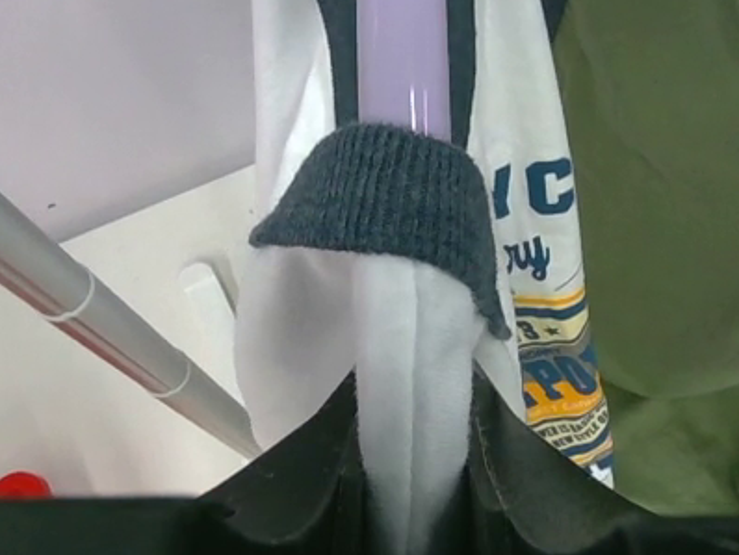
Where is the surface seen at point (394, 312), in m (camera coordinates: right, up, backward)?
(0.003, -0.004, -0.086)

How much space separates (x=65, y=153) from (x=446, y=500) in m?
0.589

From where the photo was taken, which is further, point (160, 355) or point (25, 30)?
point (25, 30)

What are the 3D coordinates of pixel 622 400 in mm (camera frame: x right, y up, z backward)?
(171, -83, -480)

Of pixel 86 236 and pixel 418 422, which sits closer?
pixel 418 422

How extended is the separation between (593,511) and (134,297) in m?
0.616

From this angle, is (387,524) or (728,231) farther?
(728,231)

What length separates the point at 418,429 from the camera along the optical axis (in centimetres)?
8.5

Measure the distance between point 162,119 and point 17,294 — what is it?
0.407 metres

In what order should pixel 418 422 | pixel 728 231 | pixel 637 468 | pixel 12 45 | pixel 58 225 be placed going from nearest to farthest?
pixel 418 422, pixel 728 231, pixel 637 468, pixel 12 45, pixel 58 225

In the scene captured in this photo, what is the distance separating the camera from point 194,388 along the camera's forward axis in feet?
1.132

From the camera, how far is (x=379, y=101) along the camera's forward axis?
3.62 inches

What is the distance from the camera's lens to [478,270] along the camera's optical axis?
90 mm

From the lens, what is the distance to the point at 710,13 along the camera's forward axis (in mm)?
280

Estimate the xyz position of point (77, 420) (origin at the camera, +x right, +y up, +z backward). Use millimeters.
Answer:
(-241, -118, -611)

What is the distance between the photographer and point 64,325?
0.251 meters

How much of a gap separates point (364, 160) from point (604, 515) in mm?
49

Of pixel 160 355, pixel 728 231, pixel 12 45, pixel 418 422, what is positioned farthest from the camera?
pixel 12 45

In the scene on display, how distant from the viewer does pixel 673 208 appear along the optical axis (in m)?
0.372

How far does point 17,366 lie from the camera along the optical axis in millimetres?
639

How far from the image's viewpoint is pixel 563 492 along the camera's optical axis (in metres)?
0.081

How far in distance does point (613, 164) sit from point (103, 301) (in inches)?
10.52

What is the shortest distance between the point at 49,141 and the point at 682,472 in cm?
53.0
